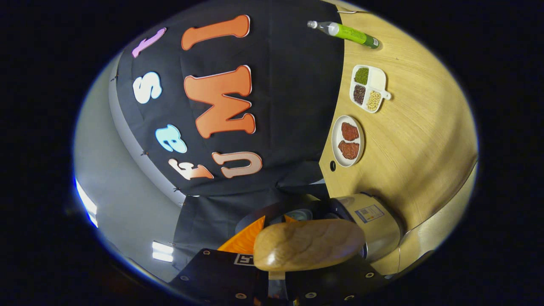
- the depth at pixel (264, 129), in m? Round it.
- It's about 0.68 m away.
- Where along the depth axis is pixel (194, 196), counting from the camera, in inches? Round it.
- Roughly 47 in from the viewpoint.
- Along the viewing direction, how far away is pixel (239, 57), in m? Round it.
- Roughly 0.38 m.
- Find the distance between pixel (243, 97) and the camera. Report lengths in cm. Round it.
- I'd estimate 53 cm.
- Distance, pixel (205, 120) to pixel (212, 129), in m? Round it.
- About 0.07 m, straight-line.
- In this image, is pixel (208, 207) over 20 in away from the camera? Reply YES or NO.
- YES
